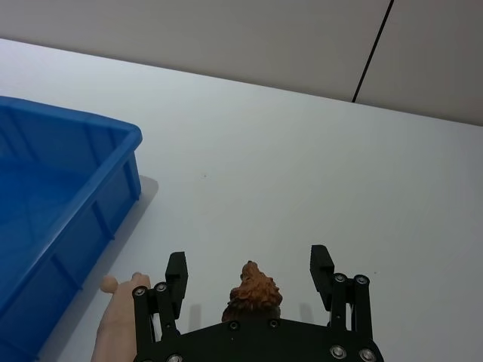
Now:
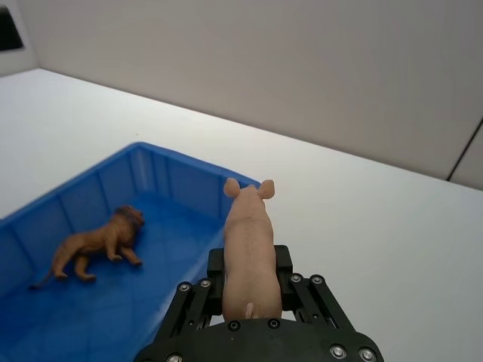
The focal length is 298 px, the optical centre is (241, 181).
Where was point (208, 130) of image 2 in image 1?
[87, 71]
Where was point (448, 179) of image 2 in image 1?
[353, 100]
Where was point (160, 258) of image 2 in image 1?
[22, 237]
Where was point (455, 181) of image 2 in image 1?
[360, 101]
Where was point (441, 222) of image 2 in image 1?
[347, 145]
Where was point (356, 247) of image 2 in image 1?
[263, 184]
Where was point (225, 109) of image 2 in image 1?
[106, 44]
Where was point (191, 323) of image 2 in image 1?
on the gripper
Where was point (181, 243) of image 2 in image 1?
[52, 214]
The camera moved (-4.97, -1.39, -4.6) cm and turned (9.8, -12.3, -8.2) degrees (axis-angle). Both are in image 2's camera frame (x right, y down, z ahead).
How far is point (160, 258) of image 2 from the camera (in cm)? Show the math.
Match in image 1: (22, 237)
Lens distortion: small
With the camera's turn undone = (22, 237) rotated by (-9.8, 12.3, 8.2) degrees = (94, 256)
Parallax in x = 94 − 160 = -66 px
Pixels from centre = 94 − 241 = -147 px
Depth = (focal length × move right − pixels from centre × move ahead) / parallax = (298 × (-4.97) − (-147) × (-4.6)) / (-66) = (-1481.06 − 676.2) / (-66) = -2157.26 / (-66) = 32.7 cm
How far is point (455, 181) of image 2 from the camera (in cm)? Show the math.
Match in image 1: (360, 101)
Lens distortion: small
With the camera's turn undone = (360, 101) rotated by (-9.8, 12.3, 8.2) degrees = (446, 171)
Parallax in y = 171 − 181 = -10 px
Pixels from centre = 171 − 181 = -10 px
Depth = (focal length × move down − pixels from centre × move ahead) / parallax = (298 × (-1.39) − (-10) × (-4.6)) / (-10) = (-414.22 − 46) / (-10) = -460.22 / (-10) = 46.0 cm
